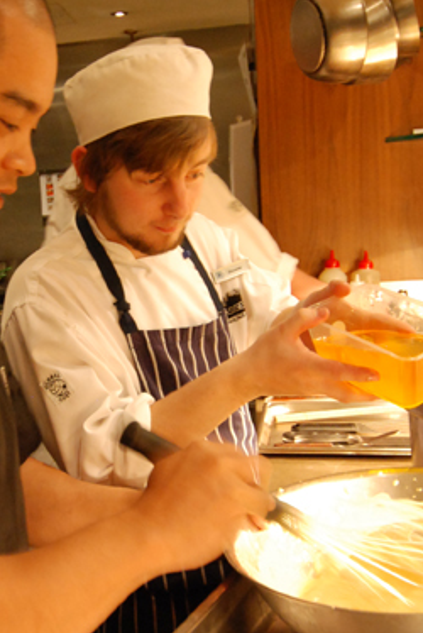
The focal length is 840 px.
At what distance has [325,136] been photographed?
310 cm

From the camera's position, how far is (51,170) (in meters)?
6.12

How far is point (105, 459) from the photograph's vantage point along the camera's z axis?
57.5 inches

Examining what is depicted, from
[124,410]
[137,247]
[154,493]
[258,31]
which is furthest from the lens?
[258,31]

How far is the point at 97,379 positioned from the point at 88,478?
0.18 metres

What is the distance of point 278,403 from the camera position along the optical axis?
2.29m

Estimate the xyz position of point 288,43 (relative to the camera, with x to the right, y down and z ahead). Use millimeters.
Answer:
(265, -975, 3046)

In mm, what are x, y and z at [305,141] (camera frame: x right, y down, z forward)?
(331, -636, 3110)

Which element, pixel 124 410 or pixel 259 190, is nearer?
pixel 124 410

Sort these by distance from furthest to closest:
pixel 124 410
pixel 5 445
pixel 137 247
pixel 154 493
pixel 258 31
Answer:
pixel 258 31 > pixel 137 247 > pixel 124 410 > pixel 5 445 > pixel 154 493

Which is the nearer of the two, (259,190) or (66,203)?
(66,203)

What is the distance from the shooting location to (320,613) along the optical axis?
0.85 m

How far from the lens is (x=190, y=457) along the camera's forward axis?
3.14ft

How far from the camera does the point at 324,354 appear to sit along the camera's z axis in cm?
151

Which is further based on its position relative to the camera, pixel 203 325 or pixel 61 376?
pixel 203 325

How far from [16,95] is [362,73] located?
6.03 feet

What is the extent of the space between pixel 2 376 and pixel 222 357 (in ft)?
2.84

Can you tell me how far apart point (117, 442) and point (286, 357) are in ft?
1.10

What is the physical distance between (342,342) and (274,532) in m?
0.42

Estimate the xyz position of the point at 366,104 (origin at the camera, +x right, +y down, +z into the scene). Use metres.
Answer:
(0.54, -0.76, 3.08)

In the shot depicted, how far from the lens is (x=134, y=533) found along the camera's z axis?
89 cm

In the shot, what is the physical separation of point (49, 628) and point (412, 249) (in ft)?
8.43

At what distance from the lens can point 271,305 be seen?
84.0 inches
